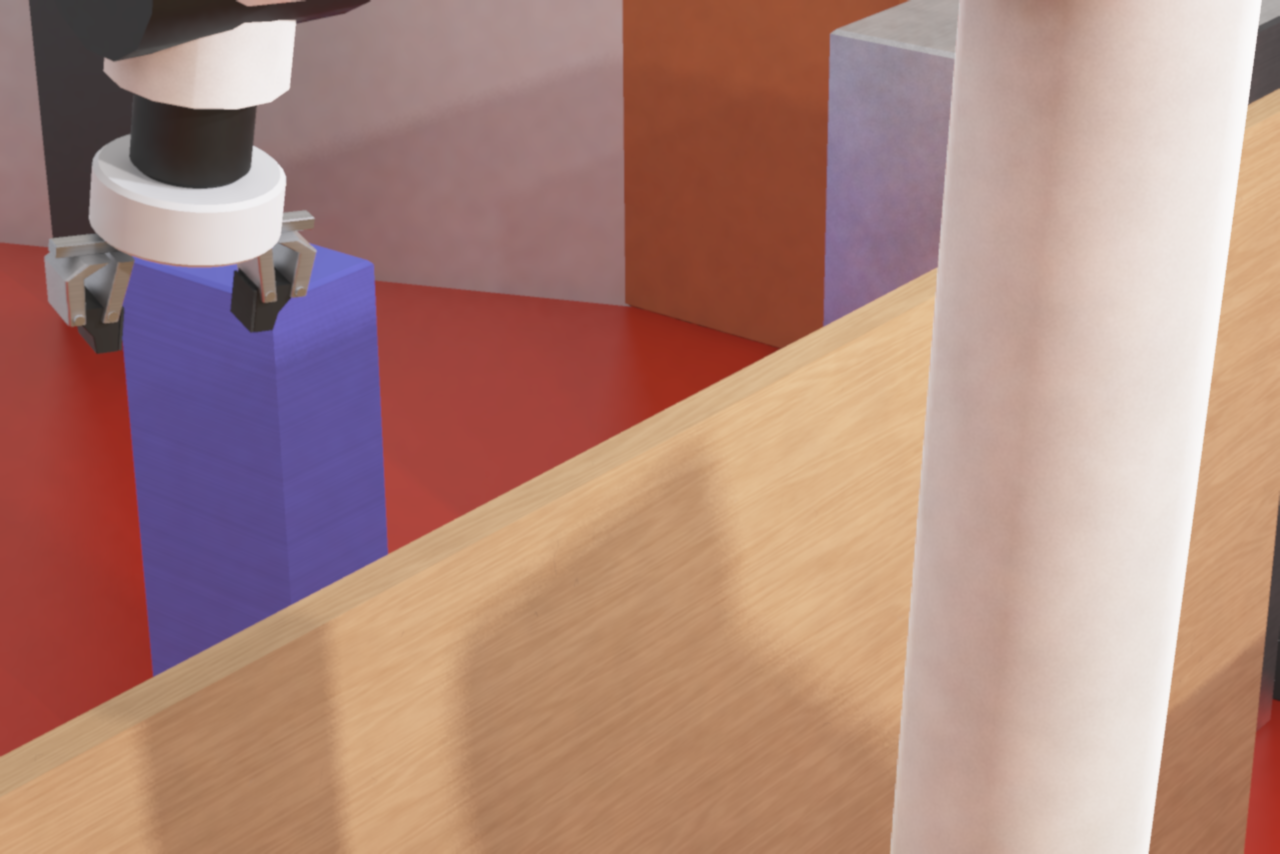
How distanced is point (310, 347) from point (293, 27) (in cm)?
130.0

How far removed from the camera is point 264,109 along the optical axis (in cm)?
400.7

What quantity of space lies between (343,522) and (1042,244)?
1843 mm

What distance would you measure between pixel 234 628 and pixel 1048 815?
6.002 ft

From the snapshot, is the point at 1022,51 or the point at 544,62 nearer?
the point at 1022,51

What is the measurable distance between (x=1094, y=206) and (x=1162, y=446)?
0.08 metres

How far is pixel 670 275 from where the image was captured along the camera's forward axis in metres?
3.89

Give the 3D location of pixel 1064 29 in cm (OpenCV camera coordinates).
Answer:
(10.7, -10.1, 69.0)

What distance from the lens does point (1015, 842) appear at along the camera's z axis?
0.80 meters

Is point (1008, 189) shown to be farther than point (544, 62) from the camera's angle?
No

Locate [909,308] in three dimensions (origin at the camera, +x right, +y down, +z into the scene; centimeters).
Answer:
(12.7, -5.6, 128.6)

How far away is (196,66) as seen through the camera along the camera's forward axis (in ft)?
3.62

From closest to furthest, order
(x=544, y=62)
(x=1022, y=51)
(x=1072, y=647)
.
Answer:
(x=1022, y=51)
(x=1072, y=647)
(x=544, y=62)

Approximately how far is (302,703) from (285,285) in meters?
0.27

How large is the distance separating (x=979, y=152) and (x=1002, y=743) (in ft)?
0.58

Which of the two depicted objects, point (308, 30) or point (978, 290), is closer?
point (978, 290)

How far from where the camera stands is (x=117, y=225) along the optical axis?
1.14 metres

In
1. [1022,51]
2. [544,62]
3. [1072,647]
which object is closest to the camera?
[1022,51]

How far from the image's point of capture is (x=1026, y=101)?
27.74 inches

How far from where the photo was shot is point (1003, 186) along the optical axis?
71.8cm

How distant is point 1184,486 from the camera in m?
0.76

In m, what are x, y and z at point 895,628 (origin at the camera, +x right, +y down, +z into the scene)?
(0.127, 0.100, 1.352)

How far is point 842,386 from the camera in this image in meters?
1.25
